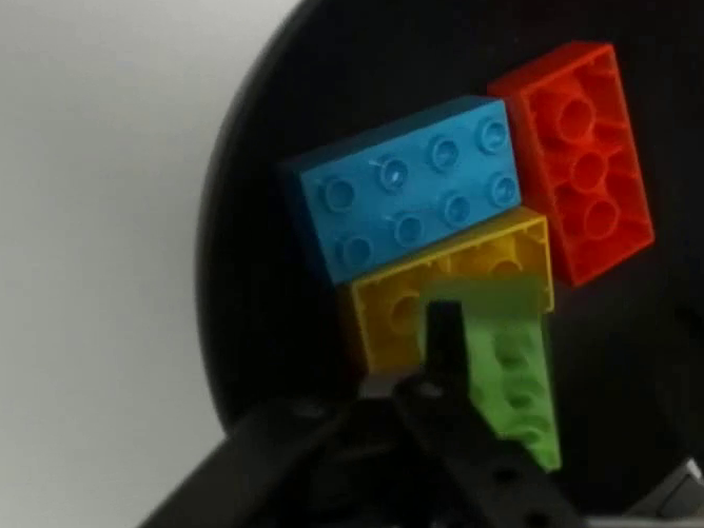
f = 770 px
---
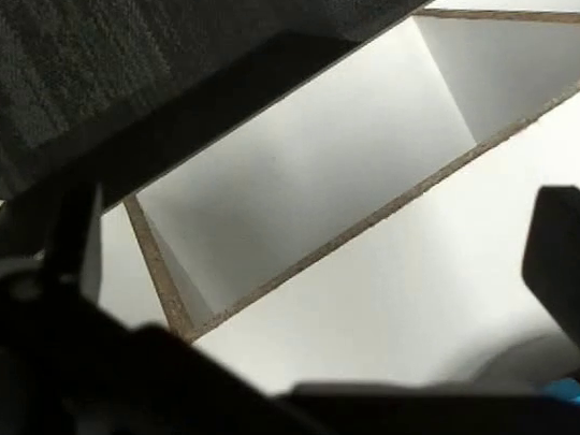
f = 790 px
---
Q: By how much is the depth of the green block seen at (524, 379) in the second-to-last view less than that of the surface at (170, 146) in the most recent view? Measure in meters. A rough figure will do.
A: 0.80 m
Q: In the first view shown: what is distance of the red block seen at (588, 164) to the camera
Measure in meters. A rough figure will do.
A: 0.20 m
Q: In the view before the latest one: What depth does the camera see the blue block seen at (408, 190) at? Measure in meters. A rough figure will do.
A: 0.18 m
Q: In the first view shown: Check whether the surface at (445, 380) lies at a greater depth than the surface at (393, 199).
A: no
